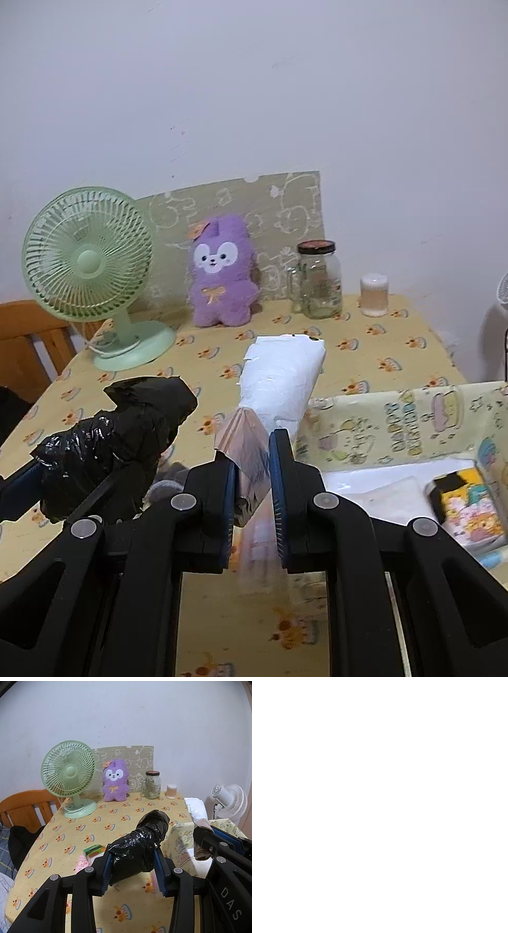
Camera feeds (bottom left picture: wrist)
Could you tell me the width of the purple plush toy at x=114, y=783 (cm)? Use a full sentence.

To fit around the purple plush toy at x=114, y=783, the fingers should spread 12.4 cm.

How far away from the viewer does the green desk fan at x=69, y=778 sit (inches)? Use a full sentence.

The range from the camera to the green desk fan at x=69, y=778 is 13.9 in.

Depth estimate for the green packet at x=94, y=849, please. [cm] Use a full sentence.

The z-distance from the camera to the green packet at x=94, y=849 is 27.6 cm.

